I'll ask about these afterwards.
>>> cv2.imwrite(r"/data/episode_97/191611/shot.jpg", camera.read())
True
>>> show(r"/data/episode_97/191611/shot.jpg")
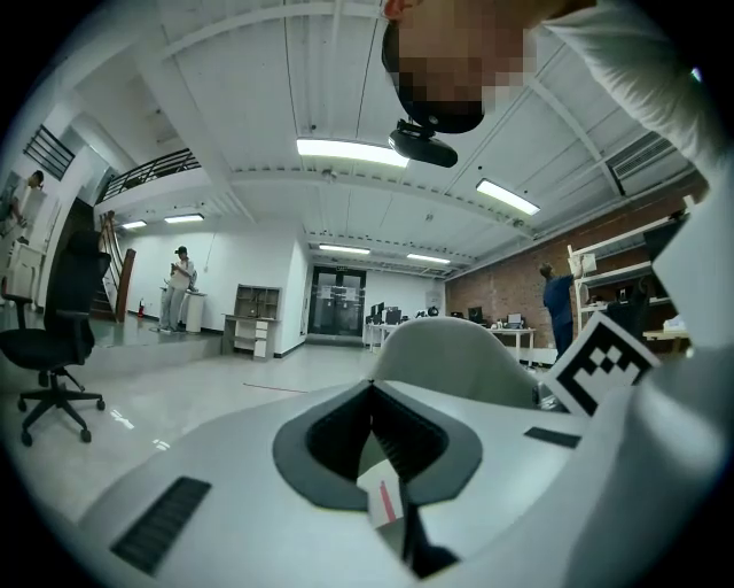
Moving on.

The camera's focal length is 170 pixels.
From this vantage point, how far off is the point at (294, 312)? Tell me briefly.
About 3.73 metres from the camera.
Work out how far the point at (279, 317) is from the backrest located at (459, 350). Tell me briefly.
It's about 3.28 metres.
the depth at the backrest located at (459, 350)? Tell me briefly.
Somewhere near 0.34 metres.
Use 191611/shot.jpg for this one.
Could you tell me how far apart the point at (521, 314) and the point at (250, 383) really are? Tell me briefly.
Roughly 5.18 metres.
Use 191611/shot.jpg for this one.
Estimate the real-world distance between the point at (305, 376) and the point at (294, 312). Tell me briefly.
Approximately 1.82 metres.
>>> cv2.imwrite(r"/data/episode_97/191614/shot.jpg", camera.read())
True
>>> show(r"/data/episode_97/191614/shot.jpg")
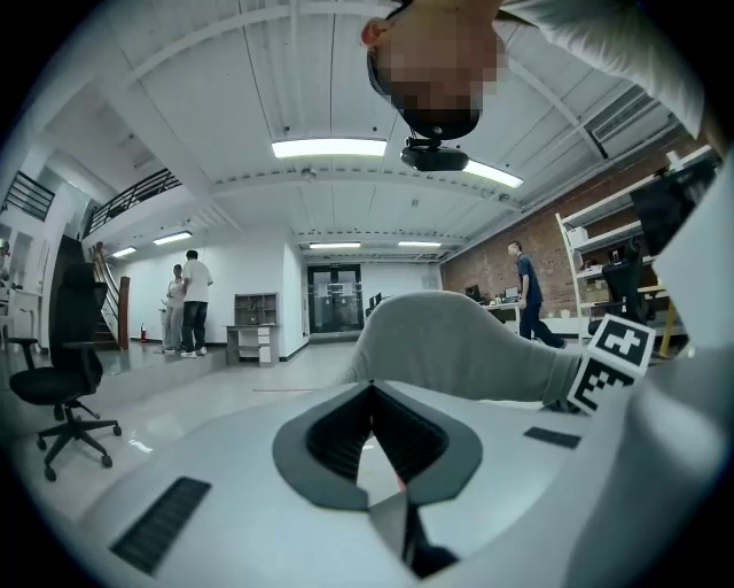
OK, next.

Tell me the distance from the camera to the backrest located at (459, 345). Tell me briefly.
Its depth is about 0.34 metres.
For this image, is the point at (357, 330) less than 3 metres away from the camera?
no
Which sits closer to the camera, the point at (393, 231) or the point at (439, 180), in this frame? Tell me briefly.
The point at (439, 180), by the look of it.
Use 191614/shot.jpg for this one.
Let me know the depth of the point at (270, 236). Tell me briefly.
I'd estimate 3.31 metres.
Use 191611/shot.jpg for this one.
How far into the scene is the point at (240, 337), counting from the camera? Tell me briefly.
2.76 metres.
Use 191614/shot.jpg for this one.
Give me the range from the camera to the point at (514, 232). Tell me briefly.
I'd estimate 3.16 metres.
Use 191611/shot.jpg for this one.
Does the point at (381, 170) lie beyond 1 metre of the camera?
yes
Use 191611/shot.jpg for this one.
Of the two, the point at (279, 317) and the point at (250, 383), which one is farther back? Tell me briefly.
The point at (279, 317) is farther.
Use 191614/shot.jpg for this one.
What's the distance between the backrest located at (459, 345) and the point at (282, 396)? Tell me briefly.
Just about 1.93 metres.
